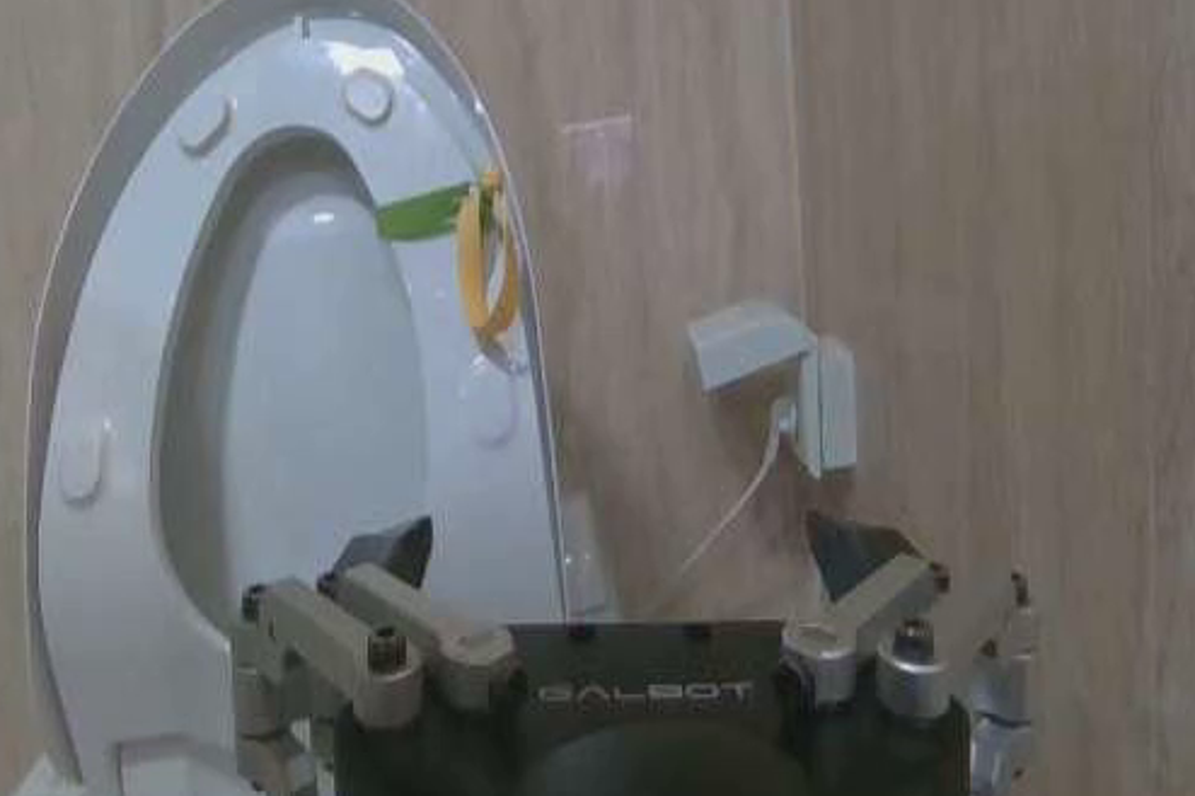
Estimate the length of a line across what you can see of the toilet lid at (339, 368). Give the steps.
Physical span ≈ 37.5 cm
Endpoints: (29, 401), (537, 348)
Span in pixels = √((537 − 29)² + (401 − 348)²) = 511 px
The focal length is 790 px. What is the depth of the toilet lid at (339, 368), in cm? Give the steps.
Depth = focal length × physical span ÷ span in pixels = 790 × 37.5 ÷ 511 = 58.0 cm
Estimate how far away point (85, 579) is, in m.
0.56
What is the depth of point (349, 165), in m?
0.63
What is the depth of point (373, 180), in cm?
60.0
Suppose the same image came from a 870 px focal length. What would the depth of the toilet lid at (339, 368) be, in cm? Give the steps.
Depth = focal length × physical span ÷ span in pixels = 870 × 37.5 ÷ 511 = 63.8 cm
